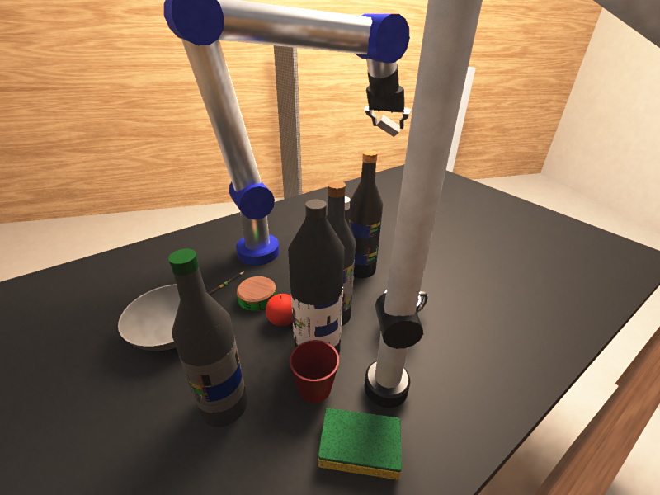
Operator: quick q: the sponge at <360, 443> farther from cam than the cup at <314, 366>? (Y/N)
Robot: N
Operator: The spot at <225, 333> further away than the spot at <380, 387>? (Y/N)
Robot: N
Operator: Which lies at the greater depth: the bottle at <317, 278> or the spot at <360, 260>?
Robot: the spot at <360, 260>
